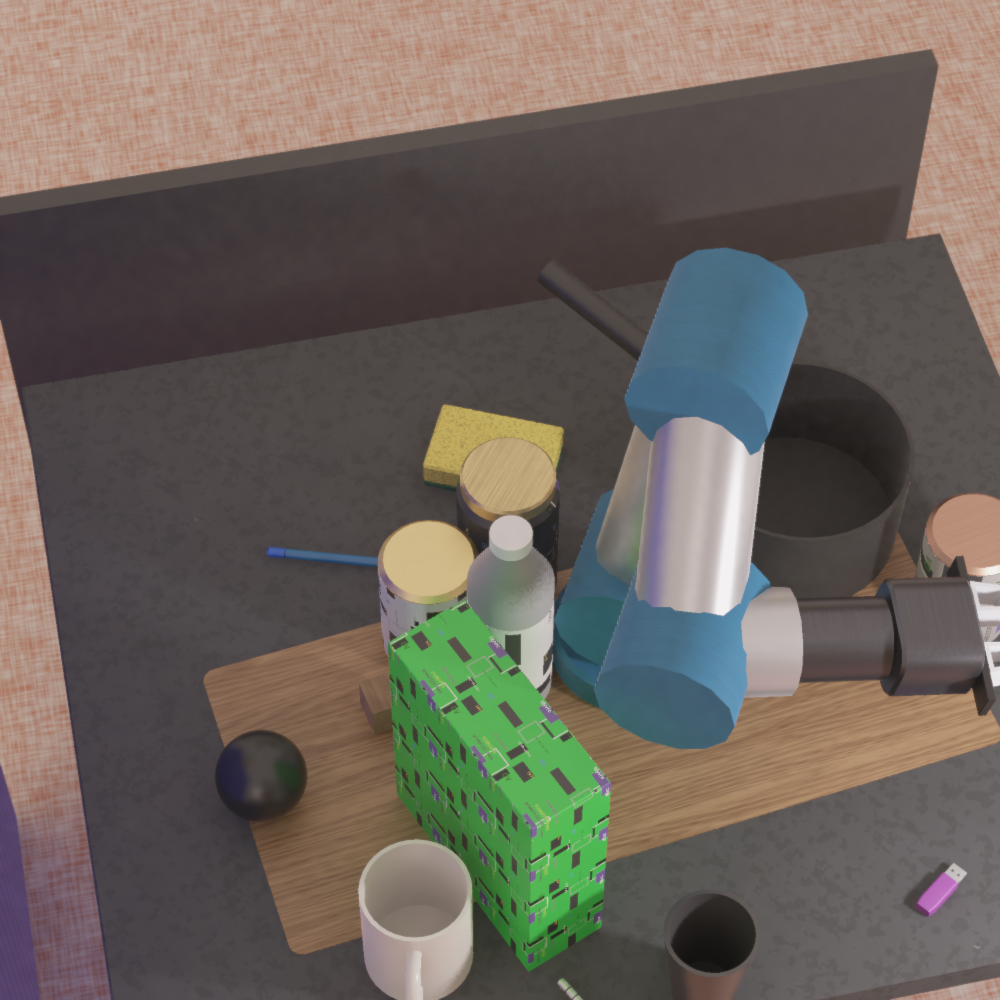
[request] How far away from the viewer does the plug @ [940, 890] sit, in meters? Use a full sentence.
[reply] The plug @ [940, 890] appears at a camera distance of 1.92 m.
[request] The box @ [499, 783] — depth, in meters? Use a full sentence.
[reply] The box @ [499, 783] has a depth from the camera of 1.75 m.
[request] How far does the ball @ [261, 776] lie from the point of view of this shot, in meters? Use a full sentence.
[reply] The scene depth at the ball @ [261, 776] is 1.92 m.
[request] How far is the bottle @ [516, 598] from me, looking through this camera, in meters? Use a full sentence.
[reply] Looking through the camera, the bottle @ [516, 598] is about 1.90 m away.
